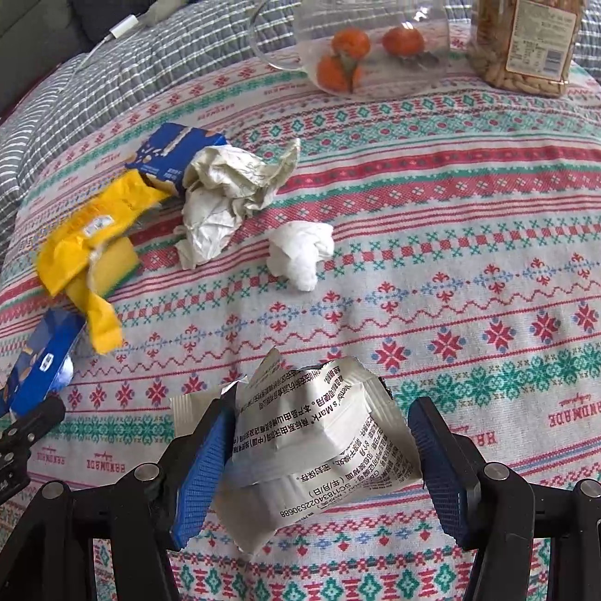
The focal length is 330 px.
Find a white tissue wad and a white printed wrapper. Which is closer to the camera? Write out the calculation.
White tissue wad: pixel (299, 245), depth ~ 17.4 cm
White printed wrapper: pixel (320, 439), depth ~ 8.1 cm
Comparison: 8.1 < 17.4
Closer: white printed wrapper
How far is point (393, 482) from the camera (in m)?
0.092
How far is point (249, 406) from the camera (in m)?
0.099
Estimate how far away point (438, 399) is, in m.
0.150
